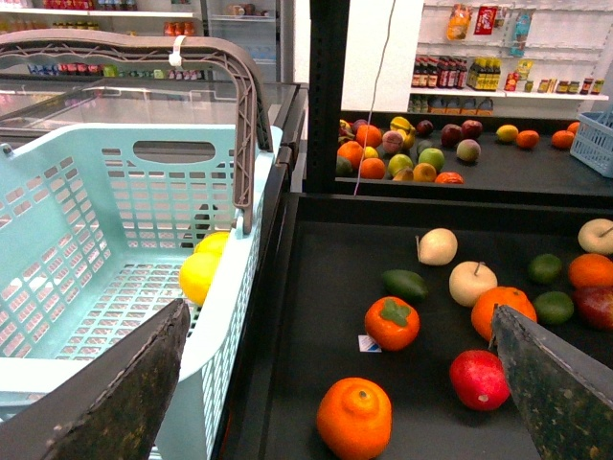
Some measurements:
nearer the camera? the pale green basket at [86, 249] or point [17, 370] point [17, 370]
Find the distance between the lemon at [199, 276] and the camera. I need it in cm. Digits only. 43.1
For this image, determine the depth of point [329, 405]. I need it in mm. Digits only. 467
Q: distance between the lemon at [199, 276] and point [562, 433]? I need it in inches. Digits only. 15.5
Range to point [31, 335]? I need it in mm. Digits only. 382
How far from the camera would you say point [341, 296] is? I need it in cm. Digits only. 72.9
